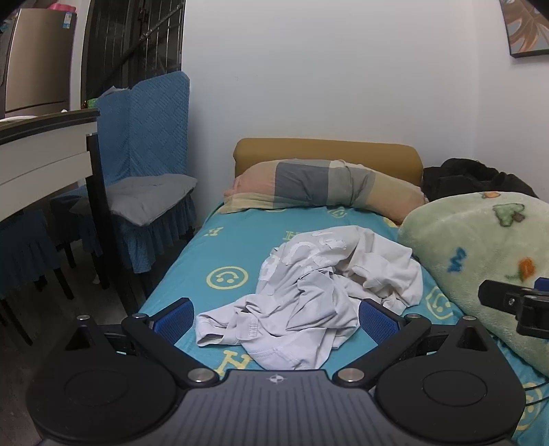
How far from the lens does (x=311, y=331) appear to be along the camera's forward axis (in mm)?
287

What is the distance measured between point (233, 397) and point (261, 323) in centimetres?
27.0

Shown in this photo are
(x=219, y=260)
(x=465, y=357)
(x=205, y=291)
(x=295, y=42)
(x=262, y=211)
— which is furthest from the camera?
(x=295, y=42)

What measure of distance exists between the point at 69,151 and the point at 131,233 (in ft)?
1.200

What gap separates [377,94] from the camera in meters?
0.970

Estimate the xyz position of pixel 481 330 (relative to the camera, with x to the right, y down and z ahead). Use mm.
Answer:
(79, 35, 71)

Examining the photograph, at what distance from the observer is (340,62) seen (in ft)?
3.048

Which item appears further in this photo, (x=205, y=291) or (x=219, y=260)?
(x=219, y=260)

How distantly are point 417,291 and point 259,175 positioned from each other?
570 millimetres

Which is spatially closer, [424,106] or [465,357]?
[465,357]

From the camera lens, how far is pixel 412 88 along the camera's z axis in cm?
92.3

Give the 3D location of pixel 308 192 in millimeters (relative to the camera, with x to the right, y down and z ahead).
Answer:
(94, -137, 748)

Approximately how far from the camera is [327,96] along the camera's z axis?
1.012 metres

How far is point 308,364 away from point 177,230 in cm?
92.8

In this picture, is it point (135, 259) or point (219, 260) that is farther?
point (135, 259)

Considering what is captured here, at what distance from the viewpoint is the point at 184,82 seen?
0.891 metres

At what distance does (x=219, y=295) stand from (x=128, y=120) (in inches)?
44.05

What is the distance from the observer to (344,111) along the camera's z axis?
1029 millimetres

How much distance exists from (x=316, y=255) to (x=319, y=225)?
29.0 cm

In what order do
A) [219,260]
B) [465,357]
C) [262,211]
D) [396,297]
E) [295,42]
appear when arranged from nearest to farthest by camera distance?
1. [465,357]
2. [396,297]
3. [219,260]
4. [262,211]
5. [295,42]

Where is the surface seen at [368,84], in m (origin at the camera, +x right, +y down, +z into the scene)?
(0.414, -0.704, 0.956)

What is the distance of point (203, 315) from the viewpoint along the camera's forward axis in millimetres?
331

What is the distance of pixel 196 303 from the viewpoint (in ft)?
1.280
